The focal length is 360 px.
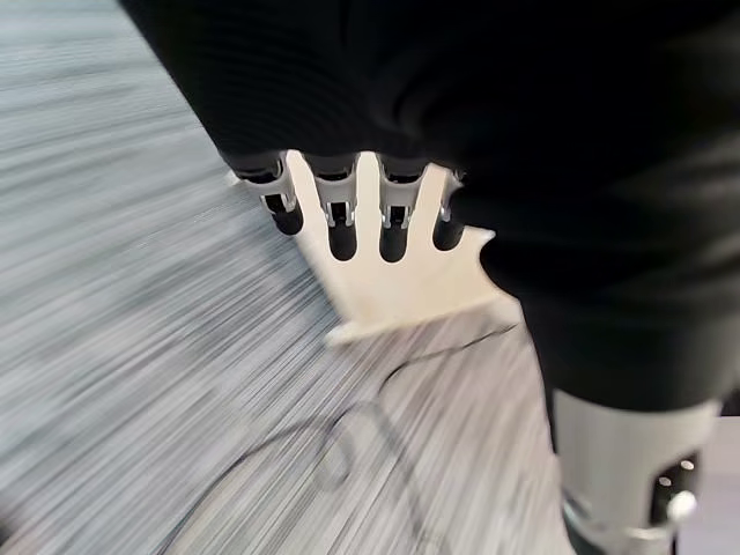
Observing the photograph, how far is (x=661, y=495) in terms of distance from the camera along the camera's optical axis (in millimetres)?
75

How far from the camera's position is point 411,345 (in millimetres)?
1050

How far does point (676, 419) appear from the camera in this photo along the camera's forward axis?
66 mm

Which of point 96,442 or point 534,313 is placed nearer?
point 534,313

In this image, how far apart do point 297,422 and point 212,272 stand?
1.103 feet

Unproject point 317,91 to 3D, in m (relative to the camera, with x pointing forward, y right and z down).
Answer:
(0.061, -0.010, -0.035)

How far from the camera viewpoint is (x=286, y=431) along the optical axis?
27.92 inches

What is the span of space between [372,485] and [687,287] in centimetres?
93.2

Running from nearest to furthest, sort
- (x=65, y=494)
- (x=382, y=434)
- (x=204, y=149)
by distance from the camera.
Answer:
(x=65, y=494) < (x=204, y=149) < (x=382, y=434)

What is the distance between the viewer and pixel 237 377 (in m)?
0.651

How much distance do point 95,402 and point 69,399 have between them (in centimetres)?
2.9

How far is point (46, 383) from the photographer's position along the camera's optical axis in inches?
18.13

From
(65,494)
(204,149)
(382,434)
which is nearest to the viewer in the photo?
(65,494)

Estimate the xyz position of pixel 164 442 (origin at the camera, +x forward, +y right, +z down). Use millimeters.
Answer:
(550, -323, 218)

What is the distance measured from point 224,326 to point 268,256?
168 mm

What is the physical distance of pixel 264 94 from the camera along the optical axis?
0.213 ft

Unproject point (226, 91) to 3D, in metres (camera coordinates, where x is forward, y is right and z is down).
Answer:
(0.066, -0.027, -0.037)

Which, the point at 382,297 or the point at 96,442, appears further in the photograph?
the point at 382,297

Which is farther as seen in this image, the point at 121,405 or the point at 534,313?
the point at 121,405

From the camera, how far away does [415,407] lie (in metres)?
1.031

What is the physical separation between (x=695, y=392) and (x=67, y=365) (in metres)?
0.628

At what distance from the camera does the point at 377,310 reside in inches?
27.95

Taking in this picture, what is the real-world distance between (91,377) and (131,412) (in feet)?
0.235
